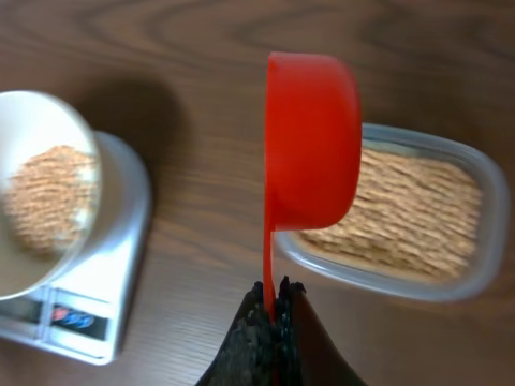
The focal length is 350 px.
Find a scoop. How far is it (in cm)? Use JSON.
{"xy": [312, 153], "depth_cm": 9.4}
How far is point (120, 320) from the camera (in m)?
0.33
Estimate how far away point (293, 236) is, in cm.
27.2
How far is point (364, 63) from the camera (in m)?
0.35
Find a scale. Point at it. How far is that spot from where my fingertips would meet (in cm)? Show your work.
Where the fingertips would meet: at (264, 318), depth: about 9.5 cm
Scale: at (67, 317), depth: about 33.8 cm
Forward = object depth - fingertip depth = 33.8 - 9.5 = 24.3 cm
Right of the fingertips: about -19.3 cm
Down from the fingertips: about 8.9 cm
Distance = sqrt(forward^2 + right^2 + down^2) = sqrt(24.3^2 + (-19.3)^2 + 8.9^2) = 32.3 cm
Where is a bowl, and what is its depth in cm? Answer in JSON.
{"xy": [14, 123], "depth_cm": 31.3}
